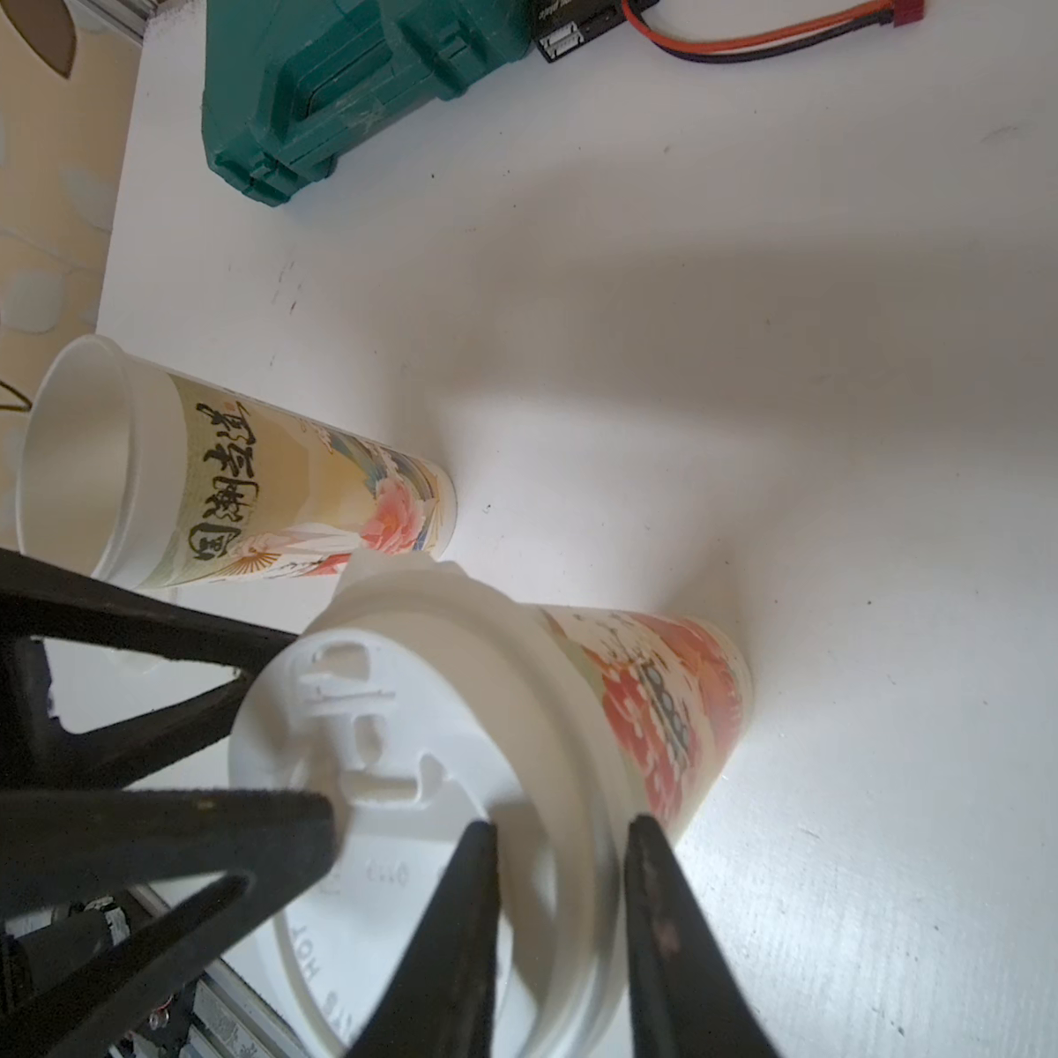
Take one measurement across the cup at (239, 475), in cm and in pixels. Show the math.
Actual span ≈ 6.9 cm
Edges: (199, 581), (267, 405)
Span in the image = √((267 − 199)² + (581 − 405)²) = 189 px
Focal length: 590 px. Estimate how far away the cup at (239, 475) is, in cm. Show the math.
Distance from the camera = focal length × actual span ÷ span in the image = 590 × 6.9 ÷ 189 = 21.5 cm
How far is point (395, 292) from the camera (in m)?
0.378
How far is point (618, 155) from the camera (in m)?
0.305
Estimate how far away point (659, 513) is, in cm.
27.7
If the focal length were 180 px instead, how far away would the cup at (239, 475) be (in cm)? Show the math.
Distance from the camera = focal length × actual span ÷ span in the image = 180 × 6.9 ÷ 189 = 6.6 cm
